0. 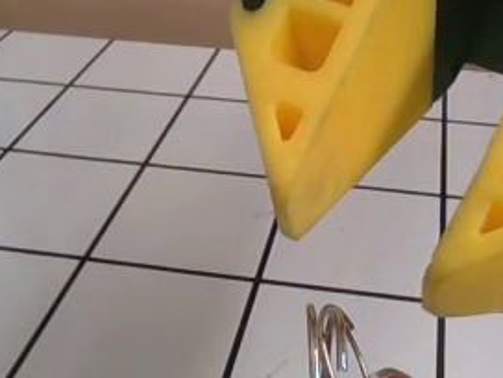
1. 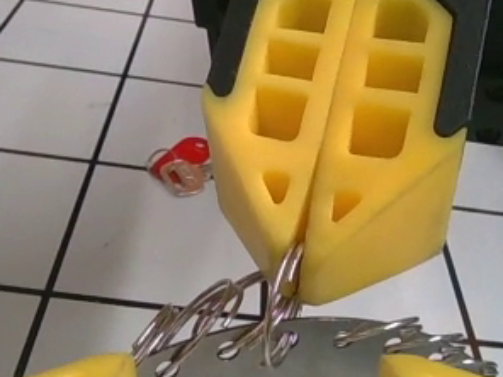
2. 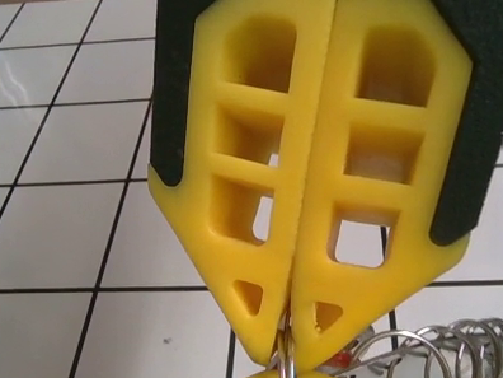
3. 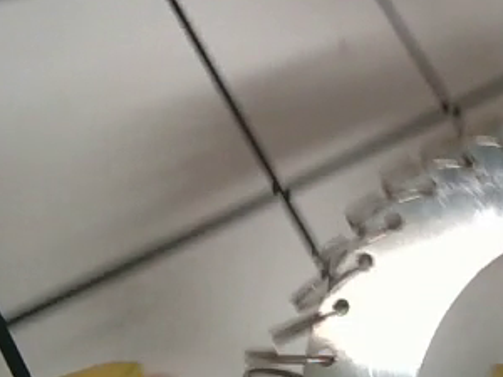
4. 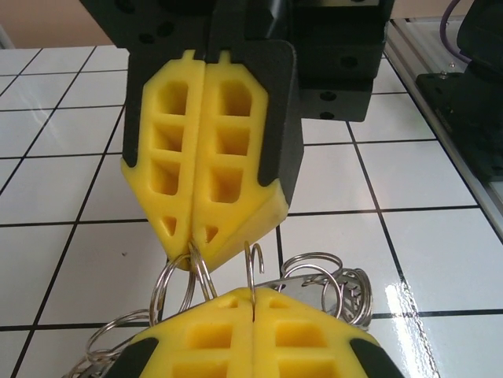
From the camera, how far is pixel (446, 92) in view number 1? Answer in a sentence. From where the picture was taken, pixel (446, 92) in view number 1 is about 12.2 cm away.
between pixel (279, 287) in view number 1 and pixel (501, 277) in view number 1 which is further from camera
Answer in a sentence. Of pixel (279, 287) in view number 1 and pixel (501, 277) in view number 1, the one farther from the camera is pixel (501, 277) in view number 1.
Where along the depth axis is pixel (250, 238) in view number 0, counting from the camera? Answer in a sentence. From where the picture was taken, pixel (250, 238) in view number 0 is about 43.5 cm away.
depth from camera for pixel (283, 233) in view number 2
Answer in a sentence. In camera coordinates, pixel (283, 233) in view number 2 has a depth of 7.9 cm.
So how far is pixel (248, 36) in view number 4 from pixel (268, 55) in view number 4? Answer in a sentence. The 3D distance between pixel (248, 36) in view number 4 and pixel (268, 55) in view number 4 comes to 0.8 cm.
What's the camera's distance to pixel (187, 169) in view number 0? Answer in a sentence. From the lens, pixel (187, 169) in view number 0 is about 49.9 cm away.
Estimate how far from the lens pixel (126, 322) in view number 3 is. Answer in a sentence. From where the picture was taken, pixel (126, 322) in view number 3 is about 19.7 cm away.
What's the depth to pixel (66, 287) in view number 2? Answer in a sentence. Pixel (66, 287) in view number 2 appears at a camera distance of 35.8 cm.
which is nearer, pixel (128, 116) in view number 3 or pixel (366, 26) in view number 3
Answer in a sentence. Looking at pixel (128, 116) in view number 3 and pixel (366, 26) in view number 3, the camera sits closer to pixel (128, 116) in view number 3.
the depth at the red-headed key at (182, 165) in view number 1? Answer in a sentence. Relative to the camera, the red-headed key at (182, 165) in view number 1 sits at a depth of 38.7 cm.
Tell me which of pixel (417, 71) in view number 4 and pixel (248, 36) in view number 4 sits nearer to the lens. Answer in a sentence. Out of pixel (417, 71) in view number 4 and pixel (248, 36) in view number 4, closest to the camera is pixel (248, 36) in view number 4.
